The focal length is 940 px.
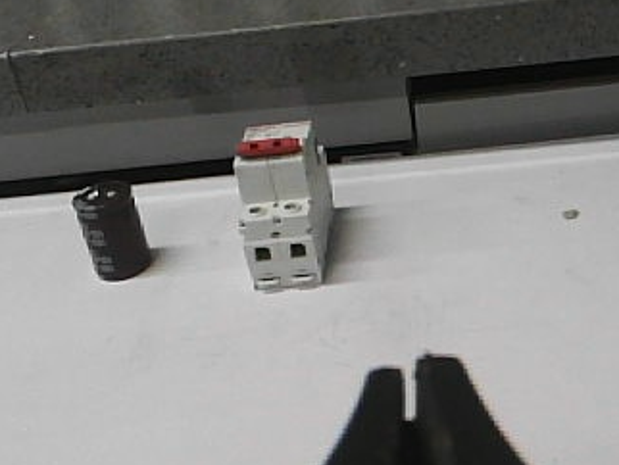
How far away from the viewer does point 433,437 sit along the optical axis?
0.093m

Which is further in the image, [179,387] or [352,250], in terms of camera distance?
[352,250]

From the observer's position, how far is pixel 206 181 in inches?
23.90

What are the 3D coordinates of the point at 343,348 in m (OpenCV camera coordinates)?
(0.015, 0.053, 0.433)

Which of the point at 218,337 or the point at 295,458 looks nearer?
the point at 295,458

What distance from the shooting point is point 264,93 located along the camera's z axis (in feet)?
1.890

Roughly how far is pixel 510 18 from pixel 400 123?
0.101 meters

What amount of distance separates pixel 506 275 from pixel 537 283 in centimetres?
1.7

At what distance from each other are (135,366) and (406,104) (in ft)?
0.763

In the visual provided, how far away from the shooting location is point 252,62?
0.552m

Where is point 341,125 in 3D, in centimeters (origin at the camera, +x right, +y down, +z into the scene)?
(2.0, -6.7, 59.0)

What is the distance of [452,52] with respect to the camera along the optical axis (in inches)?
21.06

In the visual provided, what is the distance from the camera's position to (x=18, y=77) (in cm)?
57.1

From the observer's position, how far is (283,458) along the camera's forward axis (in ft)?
1.249

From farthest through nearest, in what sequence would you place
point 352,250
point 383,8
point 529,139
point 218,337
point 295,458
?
point 529,139, point 383,8, point 352,250, point 218,337, point 295,458

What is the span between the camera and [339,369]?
0.421 meters

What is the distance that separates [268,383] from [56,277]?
0.550ft

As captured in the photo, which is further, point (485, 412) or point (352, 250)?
point (352, 250)

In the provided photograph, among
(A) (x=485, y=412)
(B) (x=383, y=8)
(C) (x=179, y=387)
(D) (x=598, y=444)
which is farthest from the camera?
(B) (x=383, y=8)

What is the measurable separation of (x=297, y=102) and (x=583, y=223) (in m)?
0.193

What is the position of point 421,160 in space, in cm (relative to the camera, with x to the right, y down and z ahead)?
(6.9, -4.4, 57.9)

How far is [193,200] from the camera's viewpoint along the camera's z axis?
58.7 cm

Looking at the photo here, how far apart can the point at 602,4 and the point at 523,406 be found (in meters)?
0.249
